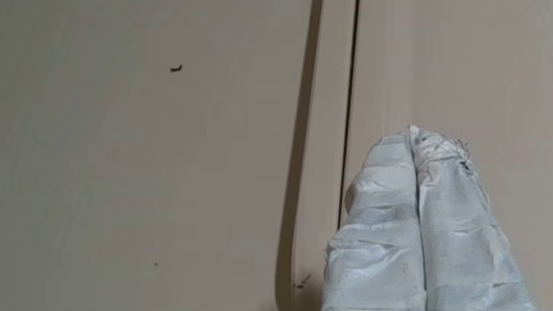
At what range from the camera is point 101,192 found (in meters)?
0.252

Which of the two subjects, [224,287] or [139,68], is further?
[139,68]

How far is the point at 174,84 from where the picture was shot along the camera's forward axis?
27.6 centimetres

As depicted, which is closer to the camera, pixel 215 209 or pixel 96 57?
pixel 215 209

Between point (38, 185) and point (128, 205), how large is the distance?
0.043 m

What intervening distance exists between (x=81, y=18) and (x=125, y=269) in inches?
5.71

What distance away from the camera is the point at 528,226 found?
8.19 inches

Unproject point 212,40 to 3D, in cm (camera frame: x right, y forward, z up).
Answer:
(-3.0, 28.8, 5.6)

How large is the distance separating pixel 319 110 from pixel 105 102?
0.100 m

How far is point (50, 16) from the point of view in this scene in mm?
316

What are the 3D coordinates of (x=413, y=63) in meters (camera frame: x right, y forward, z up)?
(0.065, 0.260, 0.043)

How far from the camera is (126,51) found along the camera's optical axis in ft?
0.959

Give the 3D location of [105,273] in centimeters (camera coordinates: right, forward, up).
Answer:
(-6.5, 23.1, -4.6)

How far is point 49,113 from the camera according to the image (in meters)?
0.280

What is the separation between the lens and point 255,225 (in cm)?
23.1

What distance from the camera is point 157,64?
0.934 feet

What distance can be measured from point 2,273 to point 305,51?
6.26 inches

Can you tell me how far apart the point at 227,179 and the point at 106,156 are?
0.184 ft

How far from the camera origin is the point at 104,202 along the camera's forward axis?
0.249 meters

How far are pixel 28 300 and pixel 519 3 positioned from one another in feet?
0.832
